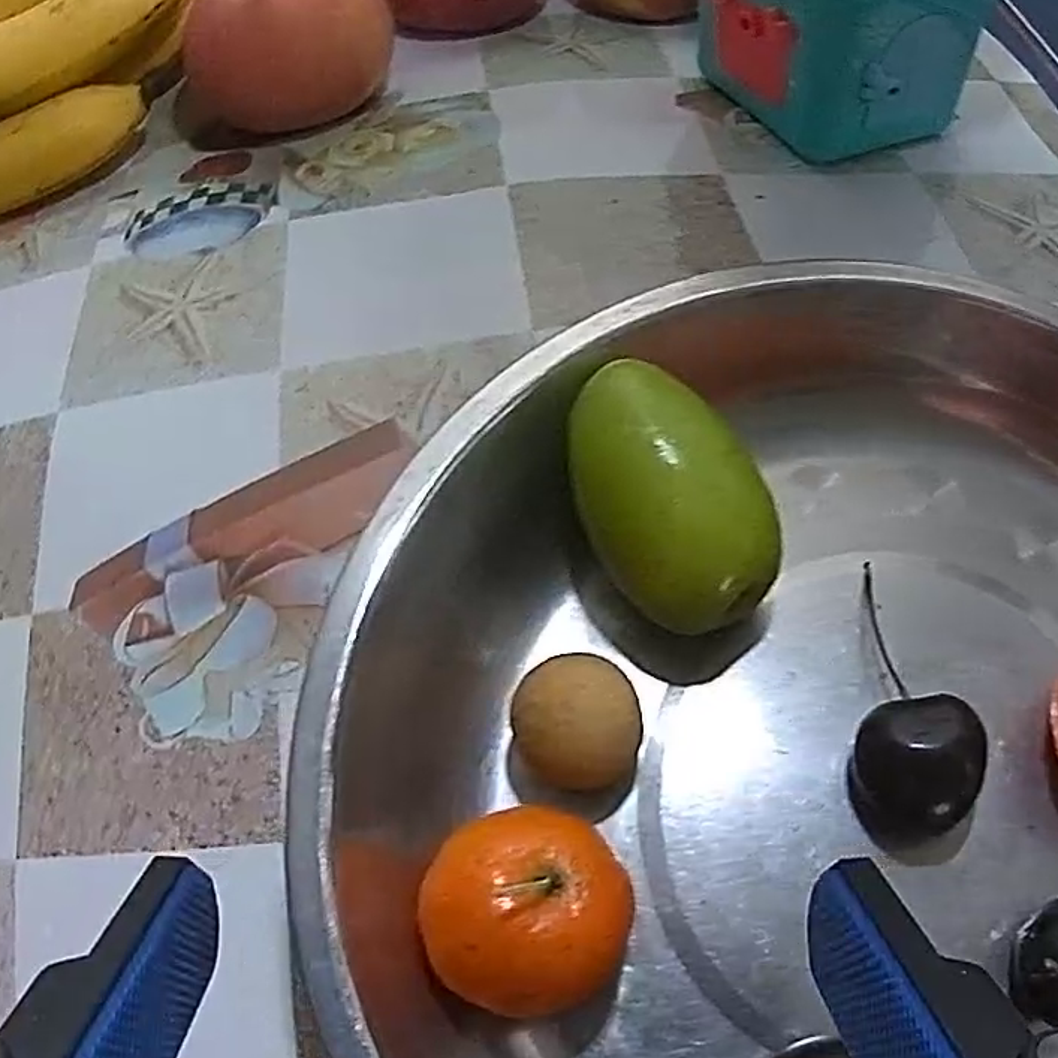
[INFO] the green fruit @ x=672, y=500 grasp width: 4 cm
[INFO] the green fruit @ x=672, y=500 span: 6 cm
[INFO] foreground pick, the green fruit @ x=672, y=500 vs the steel bowl: the green fruit
